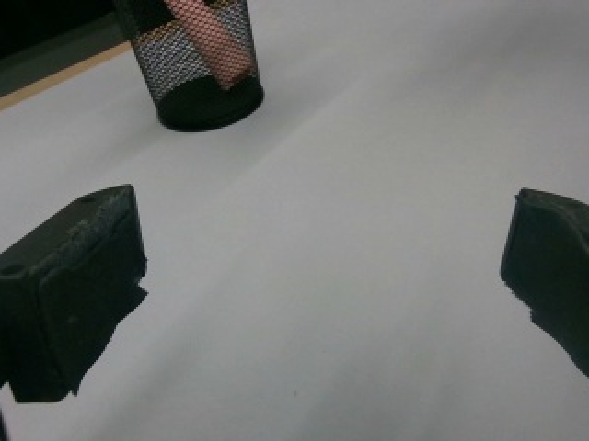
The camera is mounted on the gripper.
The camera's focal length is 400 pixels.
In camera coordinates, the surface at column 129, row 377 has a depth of 15.2 cm.
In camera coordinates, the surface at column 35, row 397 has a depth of 7.0 cm.
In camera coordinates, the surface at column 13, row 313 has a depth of 6.4 cm.
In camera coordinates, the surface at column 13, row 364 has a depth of 6.7 cm.
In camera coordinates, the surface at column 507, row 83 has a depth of 28.0 cm.
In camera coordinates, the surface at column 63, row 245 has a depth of 7.1 cm.
